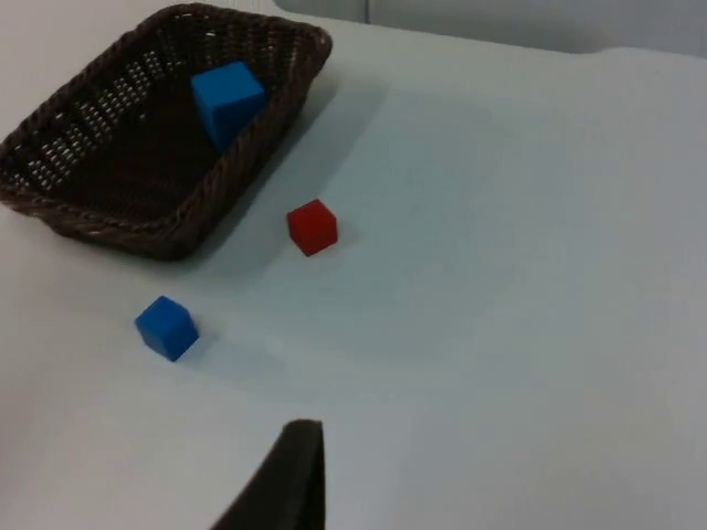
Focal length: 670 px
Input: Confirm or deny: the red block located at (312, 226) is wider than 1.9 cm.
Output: Yes.
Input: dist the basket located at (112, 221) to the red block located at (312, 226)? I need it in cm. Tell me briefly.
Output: I get 14.4 cm.
